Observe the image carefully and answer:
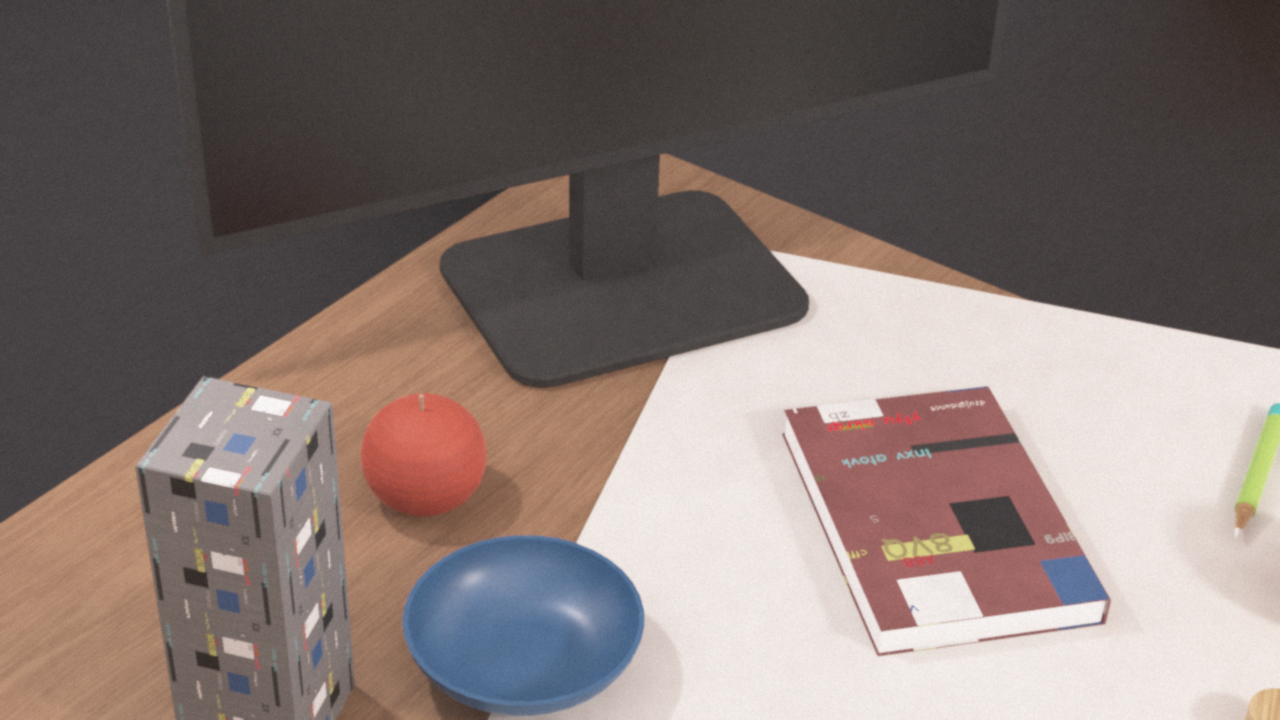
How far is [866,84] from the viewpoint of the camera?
1.39 metres

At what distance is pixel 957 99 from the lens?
316.1 centimetres

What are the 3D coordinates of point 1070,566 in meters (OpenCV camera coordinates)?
(0.245, 0.118, 1.160)

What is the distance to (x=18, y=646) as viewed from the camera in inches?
43.96

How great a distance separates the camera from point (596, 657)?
111.2 centimetres

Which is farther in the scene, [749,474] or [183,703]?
[749,474]

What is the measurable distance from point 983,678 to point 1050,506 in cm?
13.4

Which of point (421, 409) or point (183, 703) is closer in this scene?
point (183, 703)

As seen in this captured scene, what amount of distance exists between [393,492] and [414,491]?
14 millimetres

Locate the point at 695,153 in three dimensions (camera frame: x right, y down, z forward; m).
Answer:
(0.082, -0.306, 3.011)

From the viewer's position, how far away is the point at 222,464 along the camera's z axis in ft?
3.10

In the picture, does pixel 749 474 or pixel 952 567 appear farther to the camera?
pixel 749 474

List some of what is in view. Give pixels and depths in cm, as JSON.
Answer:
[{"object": "monitor", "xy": [542, 109], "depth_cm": 128.2}, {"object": "box", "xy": [249, 555], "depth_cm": 95.5}]

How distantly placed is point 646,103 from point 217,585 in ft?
1.58

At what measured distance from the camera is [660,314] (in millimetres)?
1362

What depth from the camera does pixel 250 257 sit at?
2.76 metres

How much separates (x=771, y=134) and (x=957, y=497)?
1903 mm

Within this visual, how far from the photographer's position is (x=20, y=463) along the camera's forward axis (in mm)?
2409
